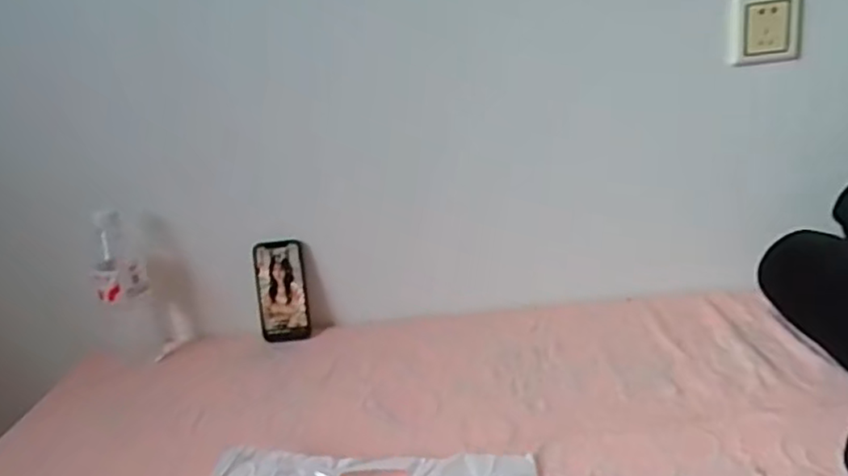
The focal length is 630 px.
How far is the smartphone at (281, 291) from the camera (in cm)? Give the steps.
Edge pixels: (277, 240), (288, 341)
Physical span across the line of sight ≈ 15.0 cm
Span in the image = √((288 - 277)² + (341 - 240)²) = 102 px
Depth = focal length · physical span / span in the image = 630 · 15.0 / 102 = 92.6 cm
